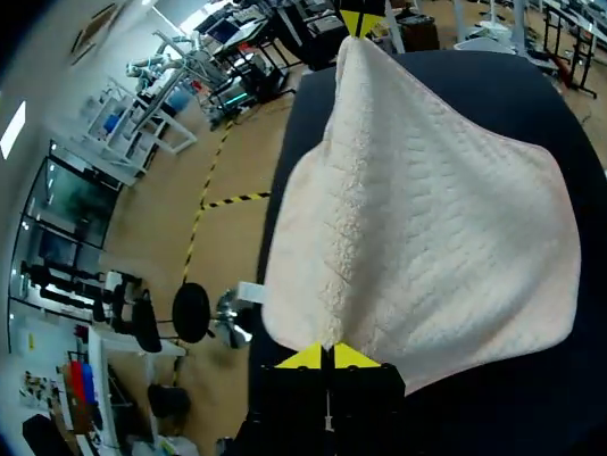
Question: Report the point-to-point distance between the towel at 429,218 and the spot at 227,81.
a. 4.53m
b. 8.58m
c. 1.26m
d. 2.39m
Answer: d.

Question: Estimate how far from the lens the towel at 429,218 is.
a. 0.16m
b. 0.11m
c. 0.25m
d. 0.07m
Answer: a.

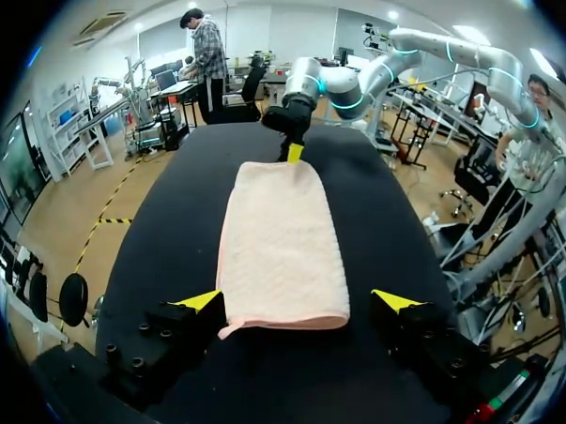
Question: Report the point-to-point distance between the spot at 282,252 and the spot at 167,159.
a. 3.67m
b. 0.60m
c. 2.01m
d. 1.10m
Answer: c.

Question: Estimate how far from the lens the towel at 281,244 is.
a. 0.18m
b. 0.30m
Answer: b.

